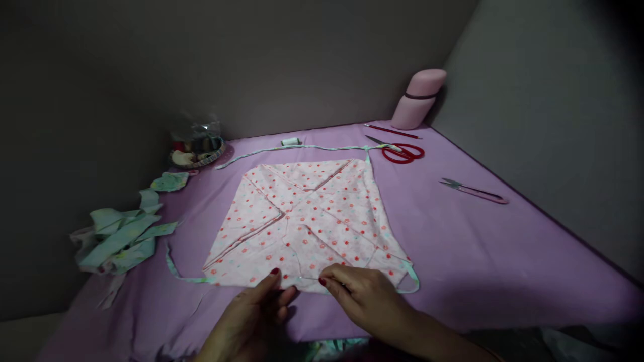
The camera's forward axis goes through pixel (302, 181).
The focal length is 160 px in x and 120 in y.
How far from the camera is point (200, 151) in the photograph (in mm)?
482

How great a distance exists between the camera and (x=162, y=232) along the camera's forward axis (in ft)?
1.03

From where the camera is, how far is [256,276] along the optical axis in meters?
0.23

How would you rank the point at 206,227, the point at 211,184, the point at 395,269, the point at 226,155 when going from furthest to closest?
1. the point at 226,155
2. the point at 211,184
3. the point at 206,227
4. the point at 395,269

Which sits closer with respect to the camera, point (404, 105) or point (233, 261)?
point (233, 261)

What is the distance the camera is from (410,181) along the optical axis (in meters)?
0.33

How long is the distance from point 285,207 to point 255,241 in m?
0.10

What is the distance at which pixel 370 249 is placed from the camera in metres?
0.25

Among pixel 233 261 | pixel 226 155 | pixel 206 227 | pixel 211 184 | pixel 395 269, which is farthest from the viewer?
pixel 226 155

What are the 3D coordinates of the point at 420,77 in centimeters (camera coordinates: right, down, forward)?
(26.1, -30.7, 34.7)

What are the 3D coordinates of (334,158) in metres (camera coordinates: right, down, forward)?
(0.082, -0.079, 0.412)

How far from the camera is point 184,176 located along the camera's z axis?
16.49 inches

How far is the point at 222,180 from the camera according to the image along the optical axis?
0.40 m

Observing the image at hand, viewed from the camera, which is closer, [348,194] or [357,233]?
[357,233]

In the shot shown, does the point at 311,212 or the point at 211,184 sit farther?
the point at 211,184

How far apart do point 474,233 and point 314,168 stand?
32.1cm

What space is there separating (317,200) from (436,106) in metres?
0.45

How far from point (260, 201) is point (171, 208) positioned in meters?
0.21

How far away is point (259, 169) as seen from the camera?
405mm

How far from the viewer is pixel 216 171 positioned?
0.43 metres

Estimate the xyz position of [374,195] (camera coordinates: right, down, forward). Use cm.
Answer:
(14.4, 3.9, 31.4)

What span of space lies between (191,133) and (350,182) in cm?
50.4

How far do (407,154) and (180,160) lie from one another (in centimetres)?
58.5
